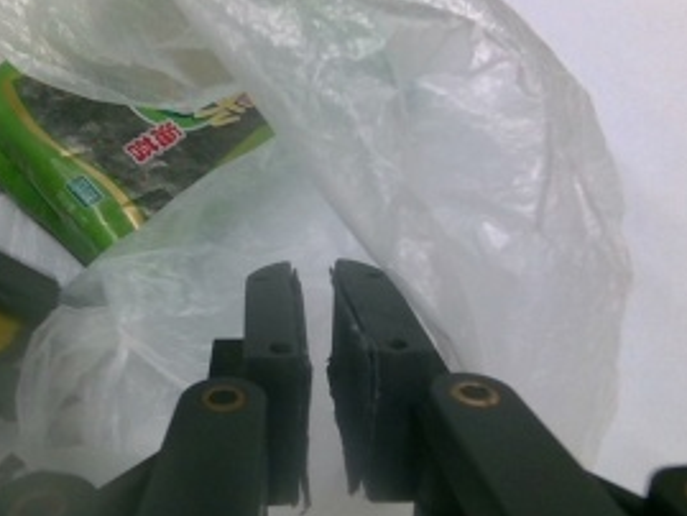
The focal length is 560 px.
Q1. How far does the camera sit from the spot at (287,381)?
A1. ~0.078m

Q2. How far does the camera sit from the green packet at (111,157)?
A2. ~0.183m

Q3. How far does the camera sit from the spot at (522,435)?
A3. ~0.065m

